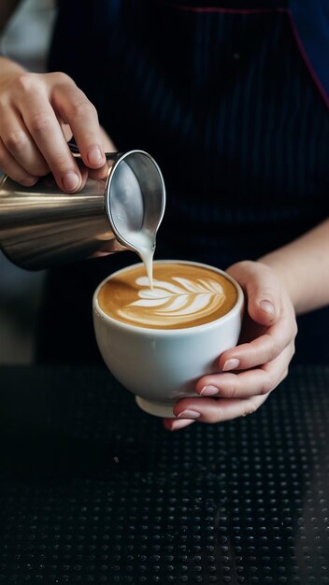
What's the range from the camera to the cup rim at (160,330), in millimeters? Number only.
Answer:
702
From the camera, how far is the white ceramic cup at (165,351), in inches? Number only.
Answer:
27.6
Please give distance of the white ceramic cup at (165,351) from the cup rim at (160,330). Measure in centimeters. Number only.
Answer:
1.5
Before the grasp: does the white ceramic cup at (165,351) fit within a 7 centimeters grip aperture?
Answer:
no
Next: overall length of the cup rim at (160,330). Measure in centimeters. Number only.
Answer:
10.2
